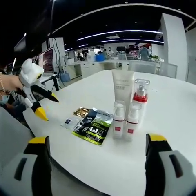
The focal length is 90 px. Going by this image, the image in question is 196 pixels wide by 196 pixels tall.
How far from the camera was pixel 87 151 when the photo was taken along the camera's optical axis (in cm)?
20.7

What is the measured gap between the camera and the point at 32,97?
216 millimetres

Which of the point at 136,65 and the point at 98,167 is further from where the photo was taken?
the point at 136,65

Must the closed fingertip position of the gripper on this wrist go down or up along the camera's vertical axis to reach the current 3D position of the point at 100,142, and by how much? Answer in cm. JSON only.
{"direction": "down", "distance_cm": 7.7}

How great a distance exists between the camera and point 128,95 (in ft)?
0.73

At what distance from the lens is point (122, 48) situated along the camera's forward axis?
431.0 centimetres

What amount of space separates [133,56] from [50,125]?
3.89 m

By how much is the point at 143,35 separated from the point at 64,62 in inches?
196.46

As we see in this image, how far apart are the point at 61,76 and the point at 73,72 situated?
59.6 centimetres

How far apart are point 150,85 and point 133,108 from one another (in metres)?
0.55

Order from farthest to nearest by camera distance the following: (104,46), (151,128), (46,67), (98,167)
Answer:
(104,46) > (46,67) > (151,128) > (98,167)

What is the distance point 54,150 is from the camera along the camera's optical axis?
0.673 feet

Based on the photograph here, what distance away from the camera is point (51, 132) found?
27.6 centimetres

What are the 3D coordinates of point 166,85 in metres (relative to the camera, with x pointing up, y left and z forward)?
(0.113, -0.603, 0.574)

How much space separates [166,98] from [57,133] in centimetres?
58.4

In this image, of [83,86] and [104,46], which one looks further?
[104,46]

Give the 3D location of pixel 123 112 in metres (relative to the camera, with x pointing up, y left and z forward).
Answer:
(-0.032, -0.057, 0.188)

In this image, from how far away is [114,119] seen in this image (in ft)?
0.66

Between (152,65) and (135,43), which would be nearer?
(152,65)

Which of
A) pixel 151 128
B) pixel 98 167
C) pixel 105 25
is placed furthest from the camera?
pixel 105 25

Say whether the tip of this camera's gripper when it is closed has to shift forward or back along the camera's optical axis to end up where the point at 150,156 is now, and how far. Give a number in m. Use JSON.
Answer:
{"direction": "back", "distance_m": 0.072}

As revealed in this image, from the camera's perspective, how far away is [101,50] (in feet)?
17.15

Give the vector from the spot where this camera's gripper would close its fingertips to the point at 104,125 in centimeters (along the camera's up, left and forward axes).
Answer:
(-4.1, -1.1, 16.4)

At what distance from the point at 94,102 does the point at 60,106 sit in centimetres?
19.1

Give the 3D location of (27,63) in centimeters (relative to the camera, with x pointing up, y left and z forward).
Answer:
(10.4, 21.2, 17.7)

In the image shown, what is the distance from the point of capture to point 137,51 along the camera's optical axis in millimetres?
3822

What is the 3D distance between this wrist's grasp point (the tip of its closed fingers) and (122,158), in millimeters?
125
